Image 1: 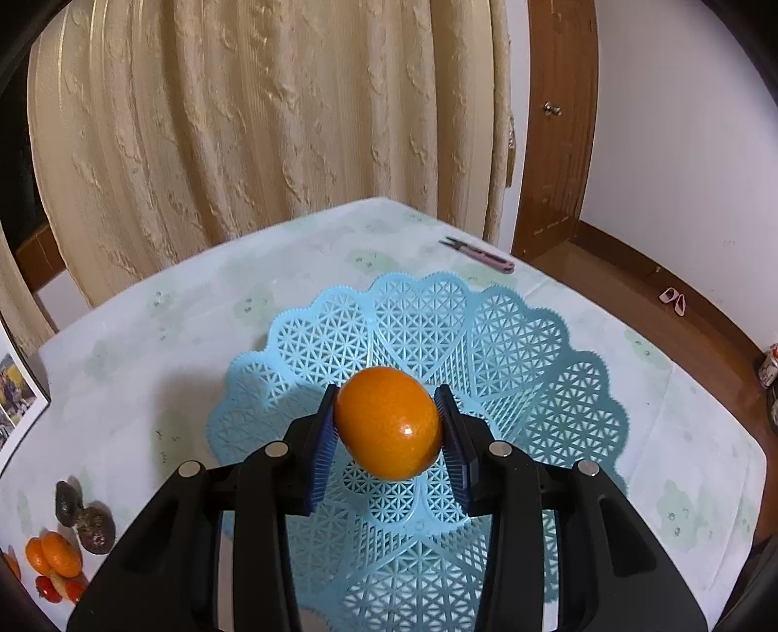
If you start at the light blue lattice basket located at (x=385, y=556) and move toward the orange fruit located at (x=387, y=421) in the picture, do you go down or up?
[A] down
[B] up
B
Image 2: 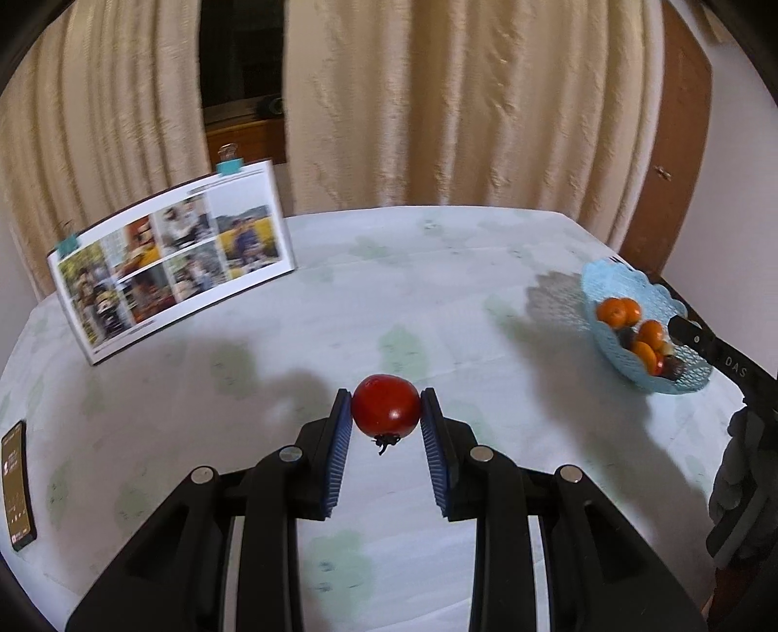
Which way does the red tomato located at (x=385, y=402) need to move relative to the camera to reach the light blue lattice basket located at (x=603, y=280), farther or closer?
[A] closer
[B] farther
B
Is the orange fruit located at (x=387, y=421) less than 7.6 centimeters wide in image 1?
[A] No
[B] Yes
B
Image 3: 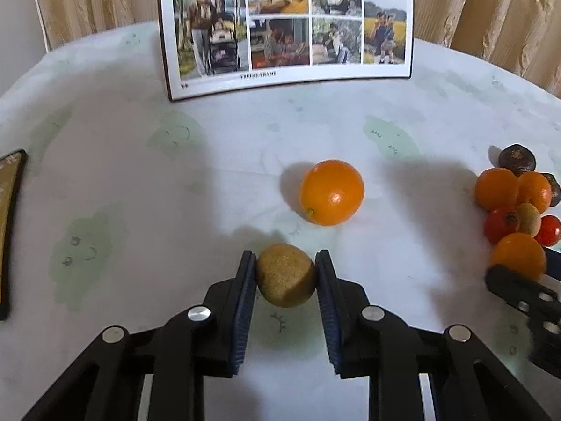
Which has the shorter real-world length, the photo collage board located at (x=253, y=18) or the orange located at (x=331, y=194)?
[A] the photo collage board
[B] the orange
B
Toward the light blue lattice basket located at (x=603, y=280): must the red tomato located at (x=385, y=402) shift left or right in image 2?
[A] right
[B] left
A
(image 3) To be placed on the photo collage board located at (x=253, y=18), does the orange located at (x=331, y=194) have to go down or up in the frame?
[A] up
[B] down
A
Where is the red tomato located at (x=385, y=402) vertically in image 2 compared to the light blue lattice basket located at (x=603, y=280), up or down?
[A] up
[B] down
B
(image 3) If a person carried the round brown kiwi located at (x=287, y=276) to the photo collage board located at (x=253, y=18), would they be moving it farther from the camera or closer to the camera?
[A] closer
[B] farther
B
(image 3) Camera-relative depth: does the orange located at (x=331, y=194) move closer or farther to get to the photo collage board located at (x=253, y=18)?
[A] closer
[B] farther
B
